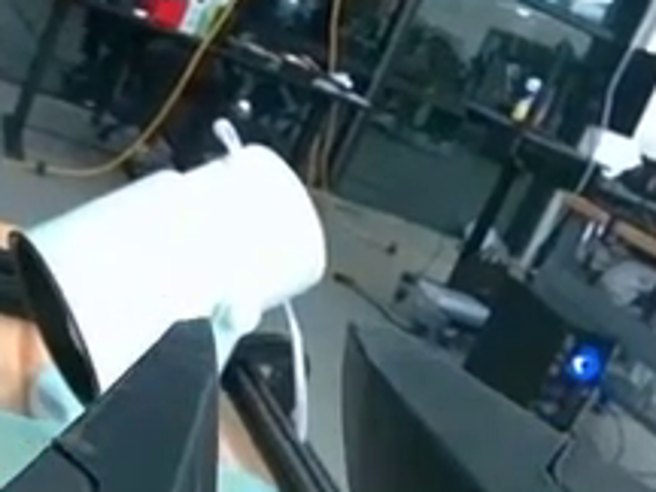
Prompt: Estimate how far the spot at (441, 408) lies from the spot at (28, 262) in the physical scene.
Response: Straight line: 47.9 cm.

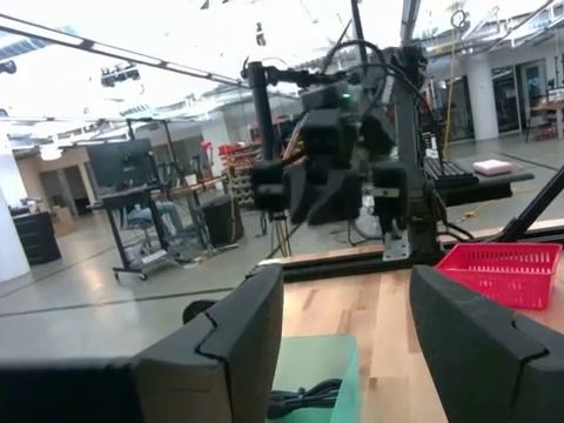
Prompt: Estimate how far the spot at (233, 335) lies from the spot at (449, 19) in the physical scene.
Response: Straight line: 563.6 cm.

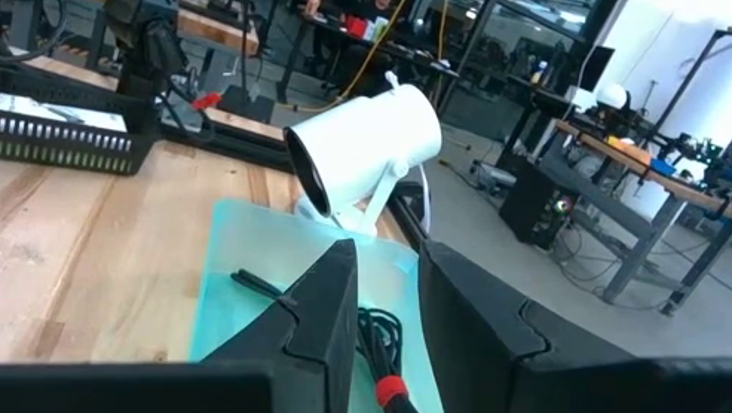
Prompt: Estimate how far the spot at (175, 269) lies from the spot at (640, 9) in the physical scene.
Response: Straight line: 541.4 cm.

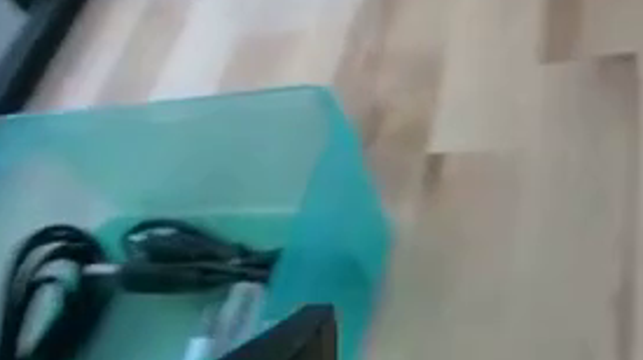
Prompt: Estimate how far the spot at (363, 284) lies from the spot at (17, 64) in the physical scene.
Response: Straight line: 29.3 cm.

